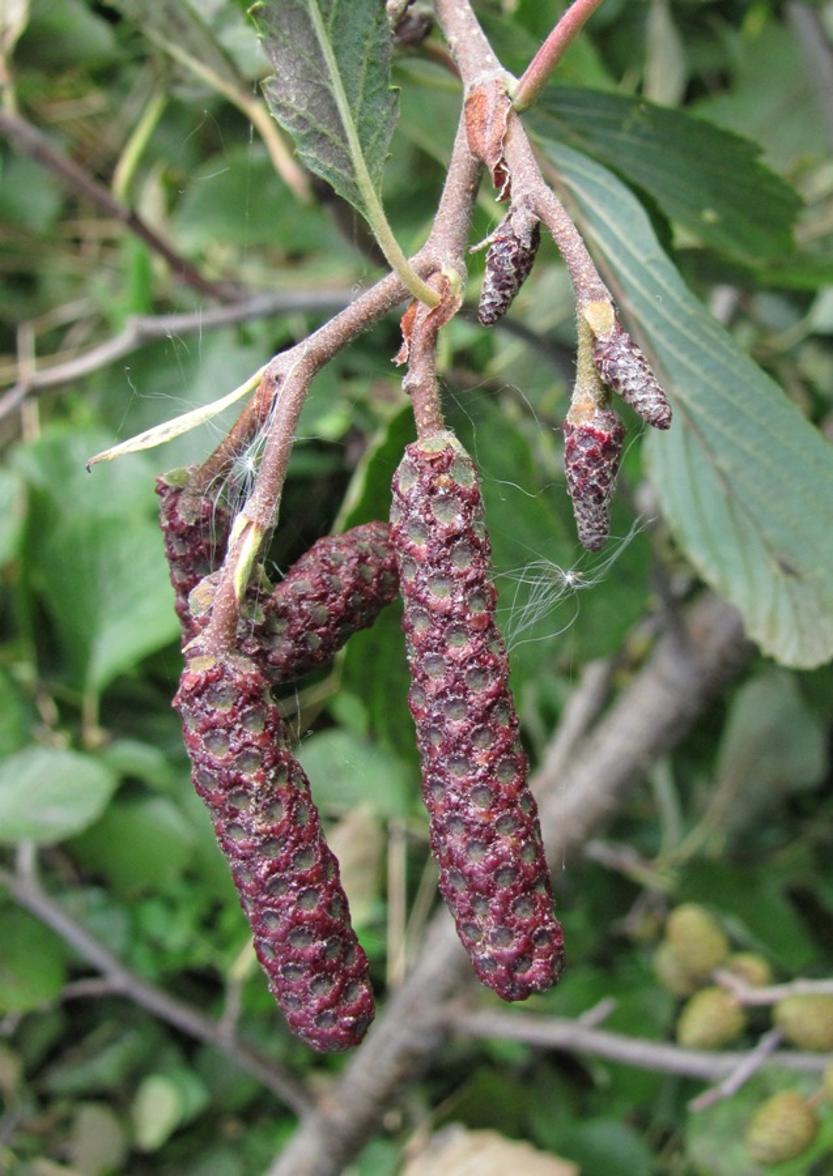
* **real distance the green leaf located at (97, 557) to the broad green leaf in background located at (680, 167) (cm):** 9.3
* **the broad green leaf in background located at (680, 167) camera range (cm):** 17.0
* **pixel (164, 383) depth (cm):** 23.6
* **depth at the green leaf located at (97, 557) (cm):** 22.0
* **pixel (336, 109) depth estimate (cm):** 13.1
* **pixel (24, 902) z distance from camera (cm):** 22.1
